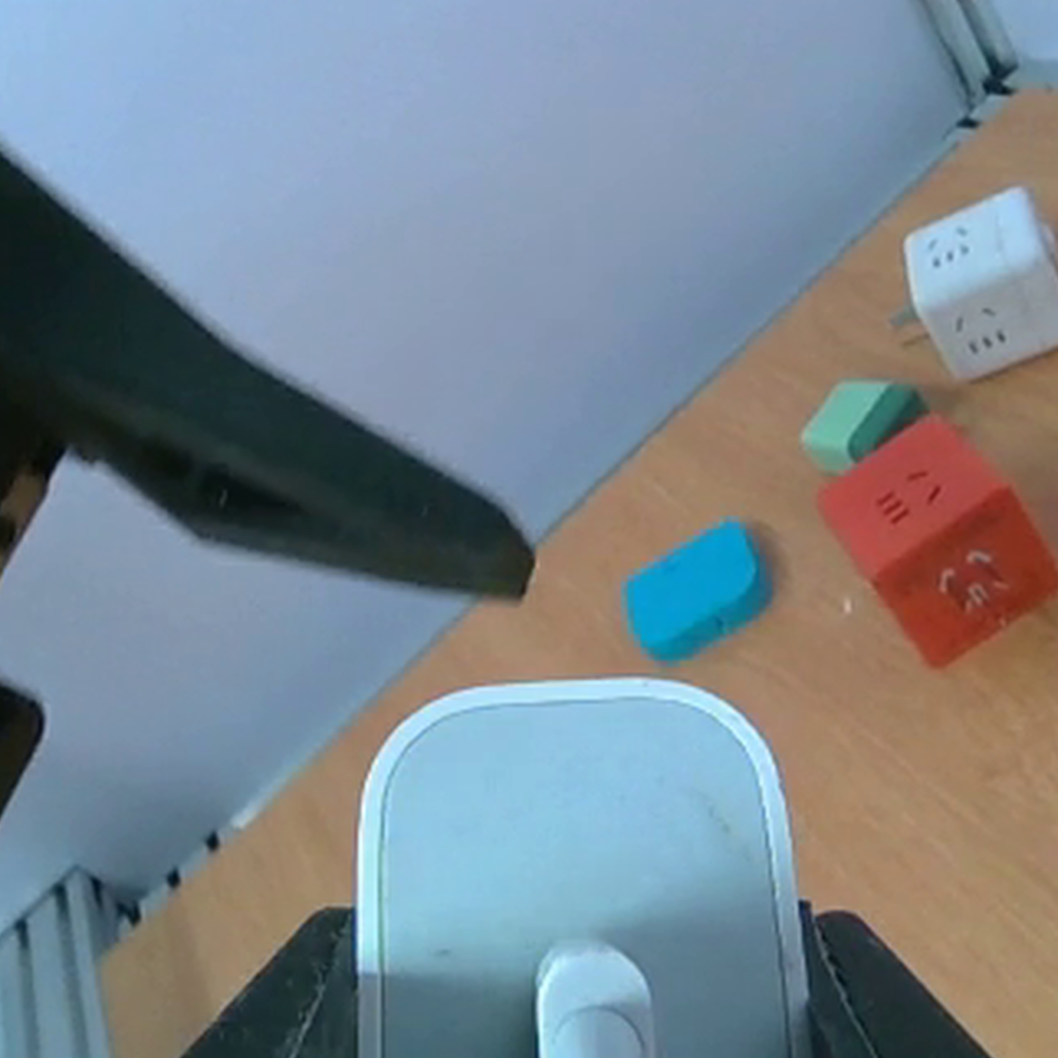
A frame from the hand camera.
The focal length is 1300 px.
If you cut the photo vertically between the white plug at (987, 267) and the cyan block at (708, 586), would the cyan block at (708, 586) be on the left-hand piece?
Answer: Yes.
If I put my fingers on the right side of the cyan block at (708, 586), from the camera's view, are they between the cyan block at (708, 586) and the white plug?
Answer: Yes.
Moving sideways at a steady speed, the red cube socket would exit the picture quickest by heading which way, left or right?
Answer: Right.
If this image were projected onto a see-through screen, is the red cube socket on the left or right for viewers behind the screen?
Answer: Left.
